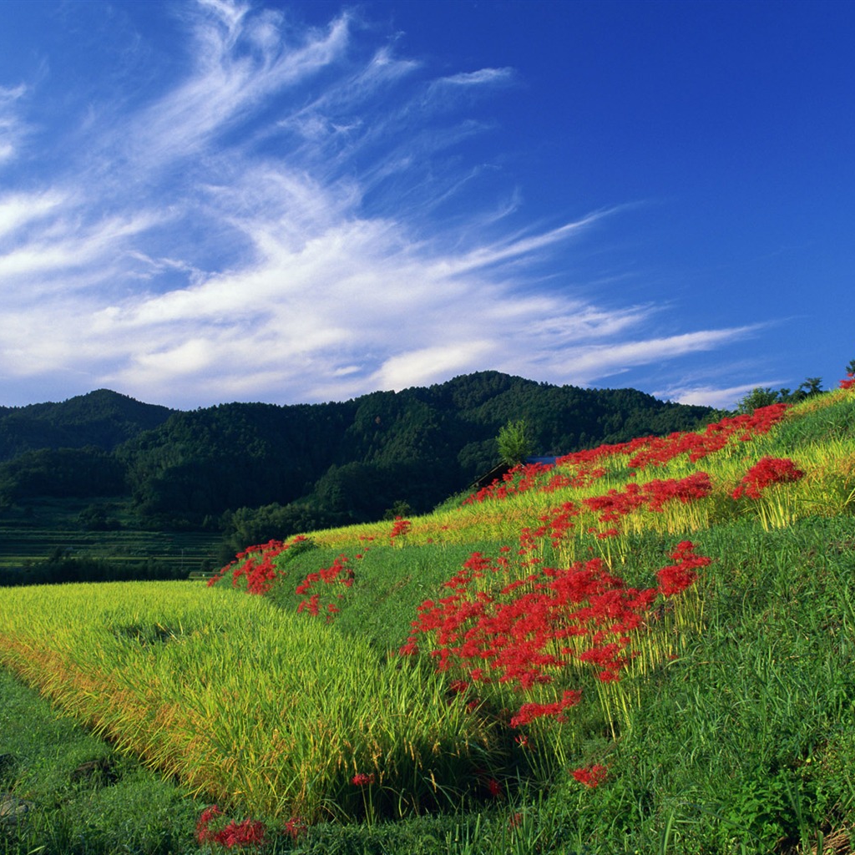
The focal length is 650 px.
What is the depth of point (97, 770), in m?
4.789
